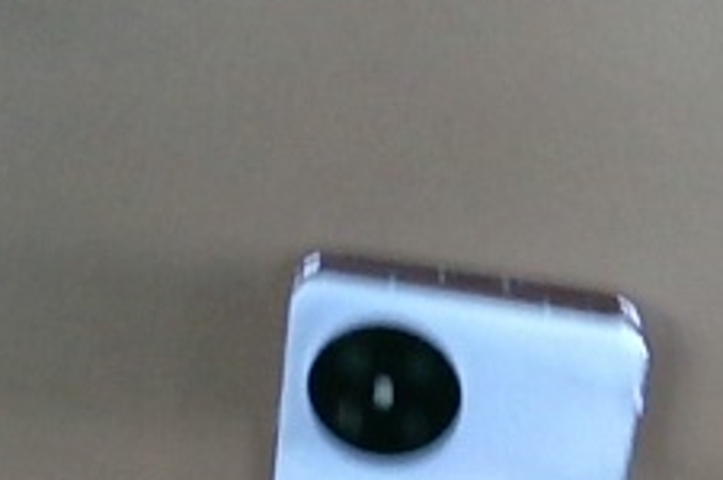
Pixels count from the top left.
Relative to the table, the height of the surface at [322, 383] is 0.7 inches.
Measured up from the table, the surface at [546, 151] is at 0.0 inches.
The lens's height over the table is 9.6 inches.
